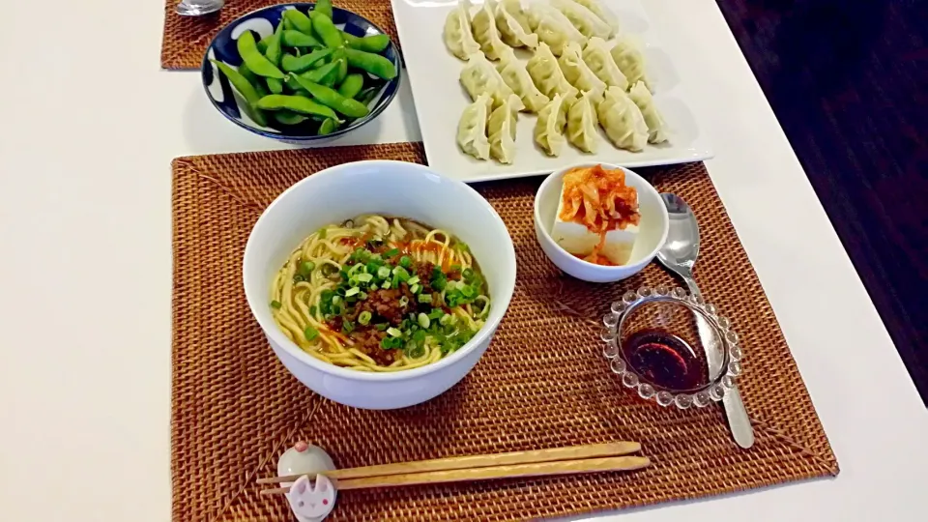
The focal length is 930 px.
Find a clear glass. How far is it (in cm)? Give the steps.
Position in the image: (671, 347)
Edge pixels: (605, 315), (735, 378)
Apparent size = sqrt((735 - 605)^2 + (378 - 315)^2) = 144 px
True size ≈ 8.7 cm
Distance = focal length * true size / apparent size = 930 * 8.7 / 144 = 56.2 cm
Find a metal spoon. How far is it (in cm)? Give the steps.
Position in the image: (682, 267)
Edge pixels: (665, 193), (744, 447)
Apparent size = sqrt((744 - 665)^2 + (447 - 193)^2) = 266 px
True size ≈ 17.4 cm
Distance = focal length * true size / apparent size = 930 * 17.4 / 266 = 60.8 cm
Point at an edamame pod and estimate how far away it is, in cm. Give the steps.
Position in the image: (296, 105)
Edge pixels: (258, 100), (337, 115)
Apparent size = sqrt((337 - 258)^2 + (115 - 100)^2) = 80 px
True size ≈ 5.3 cm
Distance = focal length * true size / apparent size = 930 * 5.3 / 80 = 61.6 cm
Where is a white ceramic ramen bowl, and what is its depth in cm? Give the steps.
Position in the image: (390, 201)
Edge pixels: (245, 284), (513, 249)
Apparent size = sqrt((513 - 245)^2 + (284 - 249)^2) = 270 px
True size ≈ 15.3 cm
Distance = focal length * true size / apparent size = 930 * 15.3 / 270 = 52.7 cm
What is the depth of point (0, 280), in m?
0.562
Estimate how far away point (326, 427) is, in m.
0.521
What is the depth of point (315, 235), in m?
0.556
